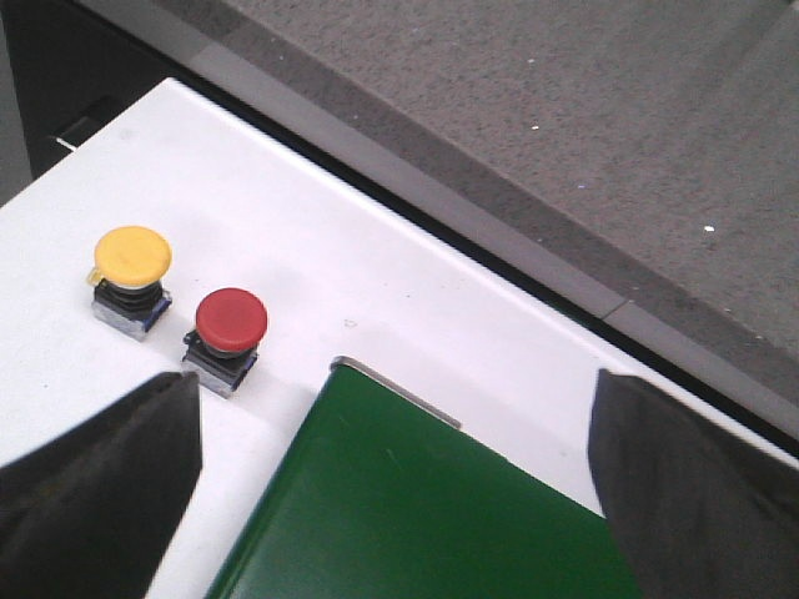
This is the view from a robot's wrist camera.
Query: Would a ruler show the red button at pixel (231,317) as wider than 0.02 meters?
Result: yes
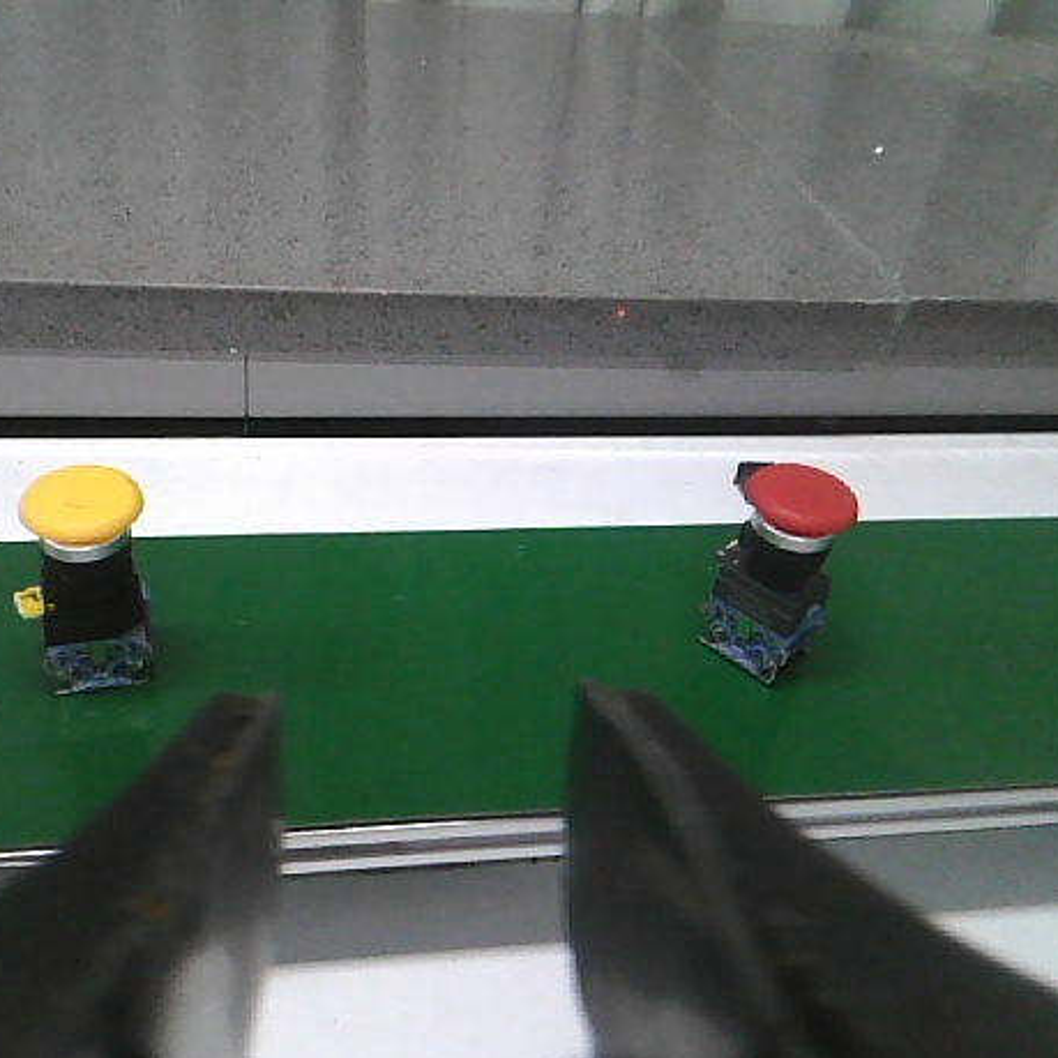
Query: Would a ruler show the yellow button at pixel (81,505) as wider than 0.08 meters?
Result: no
